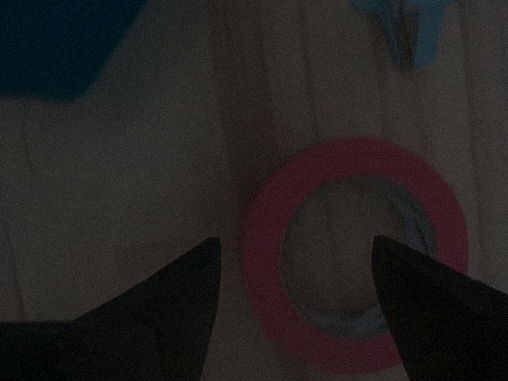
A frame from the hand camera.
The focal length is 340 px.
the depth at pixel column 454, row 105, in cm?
19.6

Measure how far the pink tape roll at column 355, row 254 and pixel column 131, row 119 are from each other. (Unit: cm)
14.0

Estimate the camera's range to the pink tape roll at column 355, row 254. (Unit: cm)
19.1

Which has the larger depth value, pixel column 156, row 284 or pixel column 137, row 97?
pixel column 137, row 97

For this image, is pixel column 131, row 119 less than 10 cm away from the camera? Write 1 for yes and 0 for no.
0

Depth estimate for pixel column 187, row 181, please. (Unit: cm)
18.0

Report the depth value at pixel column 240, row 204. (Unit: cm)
18.3

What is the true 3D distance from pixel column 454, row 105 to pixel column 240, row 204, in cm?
13.8

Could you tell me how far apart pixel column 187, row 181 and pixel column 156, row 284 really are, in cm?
11.1

